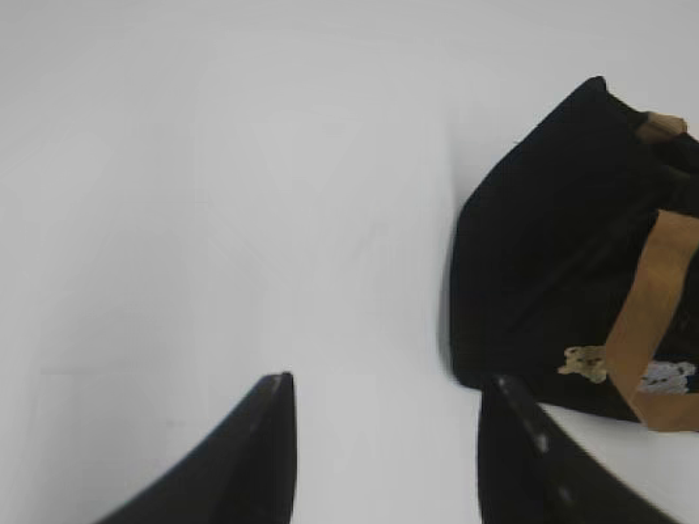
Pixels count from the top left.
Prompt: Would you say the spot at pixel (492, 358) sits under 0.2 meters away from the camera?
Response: nope

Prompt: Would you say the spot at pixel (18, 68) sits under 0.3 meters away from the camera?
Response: nope

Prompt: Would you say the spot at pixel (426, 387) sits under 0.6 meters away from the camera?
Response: yep

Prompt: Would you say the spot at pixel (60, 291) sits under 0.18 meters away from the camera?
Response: nope

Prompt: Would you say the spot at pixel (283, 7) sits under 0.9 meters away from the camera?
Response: yep

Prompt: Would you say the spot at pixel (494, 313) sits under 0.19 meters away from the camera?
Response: nope

